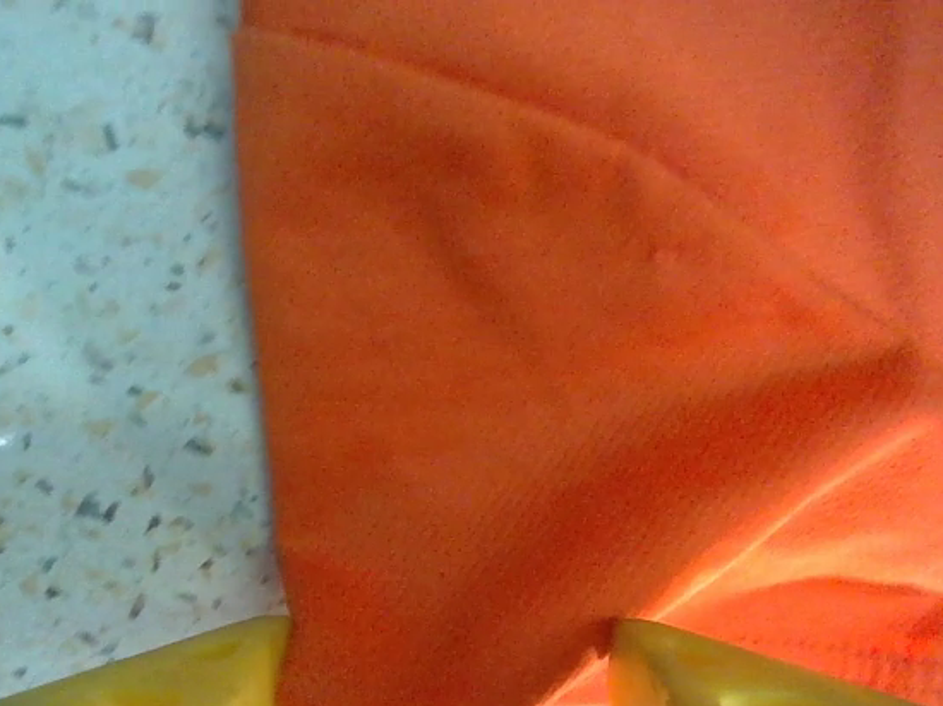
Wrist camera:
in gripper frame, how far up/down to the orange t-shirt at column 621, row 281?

4.4 centimetres up.

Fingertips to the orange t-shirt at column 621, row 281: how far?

6.1 centimetres.

